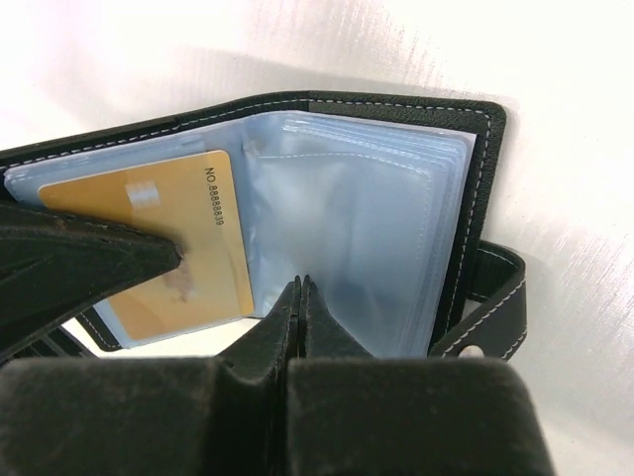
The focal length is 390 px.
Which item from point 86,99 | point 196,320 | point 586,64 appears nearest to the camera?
point 586,64

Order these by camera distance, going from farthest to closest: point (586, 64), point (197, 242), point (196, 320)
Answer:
1. point (196, 320)
2. point (197, 242)
3. point (586, 64)

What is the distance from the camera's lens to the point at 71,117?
8.26 inches

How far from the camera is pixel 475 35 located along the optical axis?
105 mm

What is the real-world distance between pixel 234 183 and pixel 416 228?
0.063 metres

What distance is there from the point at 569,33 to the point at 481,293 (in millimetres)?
73

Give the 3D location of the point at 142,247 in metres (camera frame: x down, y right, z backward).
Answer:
(0.002, -0.059, -0.129)

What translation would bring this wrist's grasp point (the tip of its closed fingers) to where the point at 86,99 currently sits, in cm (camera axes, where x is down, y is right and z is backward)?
(-9.2, -11.4, -5.0)

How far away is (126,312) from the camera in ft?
0.514

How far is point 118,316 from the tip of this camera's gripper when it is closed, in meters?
0.077

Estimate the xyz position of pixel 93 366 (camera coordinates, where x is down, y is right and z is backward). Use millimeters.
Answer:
(11, -20, -35)

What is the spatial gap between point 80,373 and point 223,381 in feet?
0.041

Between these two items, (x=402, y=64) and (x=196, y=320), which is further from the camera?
(x=196, y=320)

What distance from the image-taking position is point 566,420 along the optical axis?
0.126 meters

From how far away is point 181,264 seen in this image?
147 mm

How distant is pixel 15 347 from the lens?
0.395 ft

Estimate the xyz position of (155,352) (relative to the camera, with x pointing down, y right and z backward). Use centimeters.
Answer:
(7.1, -10.4, -24.5)

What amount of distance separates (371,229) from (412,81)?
0.047m

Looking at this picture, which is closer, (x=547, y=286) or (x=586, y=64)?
(x=586, y=64)

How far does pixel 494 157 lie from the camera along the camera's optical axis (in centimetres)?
10.8

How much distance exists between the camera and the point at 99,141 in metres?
0.113

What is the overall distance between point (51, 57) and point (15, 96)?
0.052m

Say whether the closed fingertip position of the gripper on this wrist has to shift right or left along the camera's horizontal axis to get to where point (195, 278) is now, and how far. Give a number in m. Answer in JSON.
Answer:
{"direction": "left", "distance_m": 0.043}

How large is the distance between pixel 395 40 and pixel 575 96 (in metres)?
0.051

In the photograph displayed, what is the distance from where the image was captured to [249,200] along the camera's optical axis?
14.1 cm

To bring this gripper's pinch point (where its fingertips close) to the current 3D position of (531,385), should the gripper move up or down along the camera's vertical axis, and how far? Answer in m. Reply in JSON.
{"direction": "down", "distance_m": 0.029}
